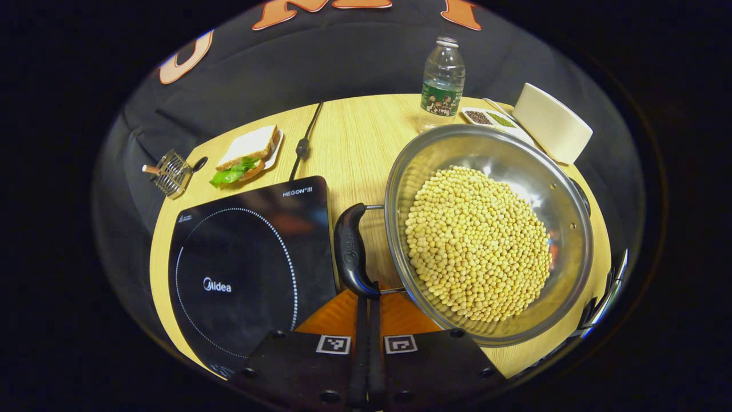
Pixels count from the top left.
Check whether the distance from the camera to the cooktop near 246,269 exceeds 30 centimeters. no
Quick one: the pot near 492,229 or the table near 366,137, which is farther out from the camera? table
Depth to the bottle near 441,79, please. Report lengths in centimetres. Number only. 16.8
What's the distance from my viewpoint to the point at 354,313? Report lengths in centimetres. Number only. 9.3
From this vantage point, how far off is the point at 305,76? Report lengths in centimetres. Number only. 32.9
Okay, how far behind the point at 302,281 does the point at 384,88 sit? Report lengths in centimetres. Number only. 27.1
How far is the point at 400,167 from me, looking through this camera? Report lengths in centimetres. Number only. 14.1
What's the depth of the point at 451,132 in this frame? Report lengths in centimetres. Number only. 16.5
